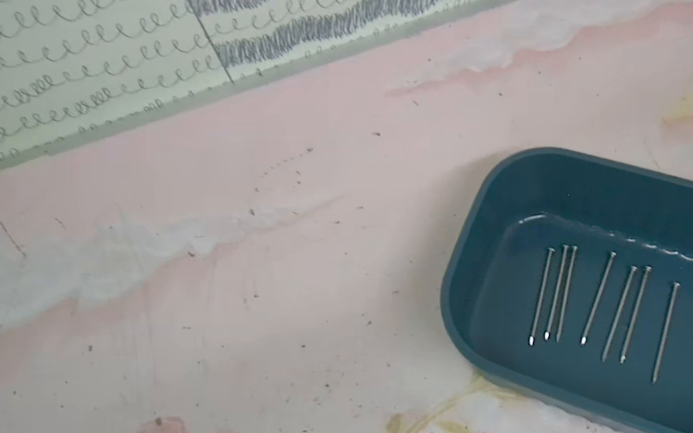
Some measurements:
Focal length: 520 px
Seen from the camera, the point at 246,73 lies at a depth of 595 mm.
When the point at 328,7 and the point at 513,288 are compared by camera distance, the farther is the point at 328,7.
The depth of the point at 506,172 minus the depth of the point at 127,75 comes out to -212 mm.
